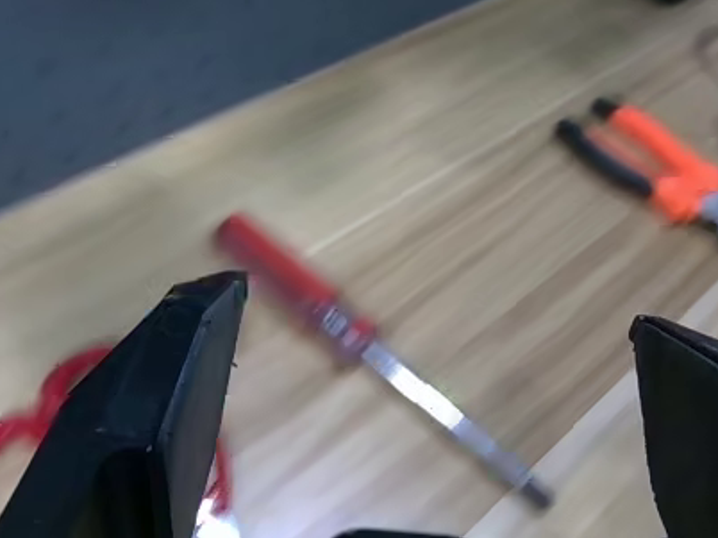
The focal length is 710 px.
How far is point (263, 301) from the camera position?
0.317 metres

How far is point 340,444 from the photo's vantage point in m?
0.277

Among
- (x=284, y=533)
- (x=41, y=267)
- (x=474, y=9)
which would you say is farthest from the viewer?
(x=474, y=9)

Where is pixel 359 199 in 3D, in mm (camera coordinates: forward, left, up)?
(357, 0, 35)

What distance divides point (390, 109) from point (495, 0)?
137 mm

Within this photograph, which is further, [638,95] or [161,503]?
[638,95]

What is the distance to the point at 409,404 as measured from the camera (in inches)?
11.32

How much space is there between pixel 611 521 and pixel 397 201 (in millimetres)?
179

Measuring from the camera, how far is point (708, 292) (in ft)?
1.071

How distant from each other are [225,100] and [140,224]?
0.262ft

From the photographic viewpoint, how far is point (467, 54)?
0.432 meters

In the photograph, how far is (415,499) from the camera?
0.263 meters

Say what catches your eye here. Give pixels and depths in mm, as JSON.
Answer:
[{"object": "pliers", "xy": [672, 176], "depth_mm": 370}]

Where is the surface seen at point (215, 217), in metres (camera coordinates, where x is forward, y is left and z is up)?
(0.348, 0.070, 0.025)

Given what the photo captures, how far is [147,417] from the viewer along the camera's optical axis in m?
0.086

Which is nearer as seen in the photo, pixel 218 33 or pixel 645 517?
pixel 645 517

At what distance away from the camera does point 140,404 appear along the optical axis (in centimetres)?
8.7

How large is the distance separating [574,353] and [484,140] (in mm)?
137
